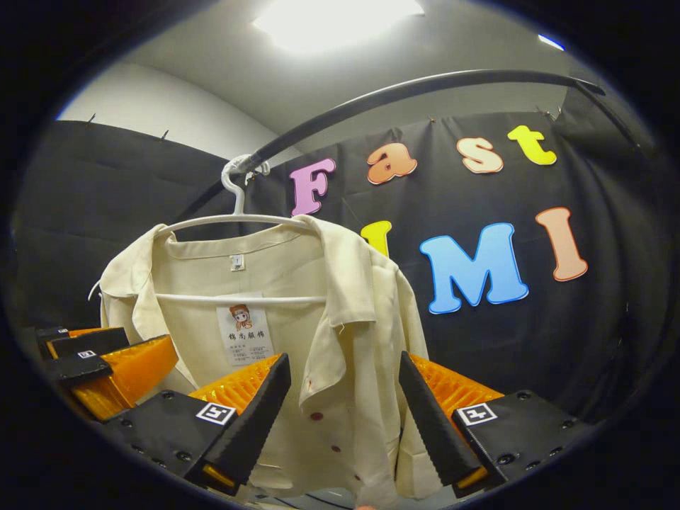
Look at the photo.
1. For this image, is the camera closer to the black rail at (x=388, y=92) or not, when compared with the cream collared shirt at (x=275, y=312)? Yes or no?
yes
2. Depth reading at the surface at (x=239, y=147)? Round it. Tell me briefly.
The surface at (x=239, y=147) sits 196cm from the camera.
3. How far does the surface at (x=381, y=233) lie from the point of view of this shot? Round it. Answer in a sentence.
The image puts the surface at (x=381, y=233) at a depth of 84cm.
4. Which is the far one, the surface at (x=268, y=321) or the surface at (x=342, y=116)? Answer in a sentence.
In terms of distance to the camera, between the surface at (x=268, y=321) and the surface at (x=342, y=116) the larger belongs to the surface at (x=268, y=321).
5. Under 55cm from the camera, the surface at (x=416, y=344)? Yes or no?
yes
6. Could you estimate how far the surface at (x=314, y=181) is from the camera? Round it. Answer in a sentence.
The estimated depth of the surface at (x=314, y=181) from the camera is 107cm.
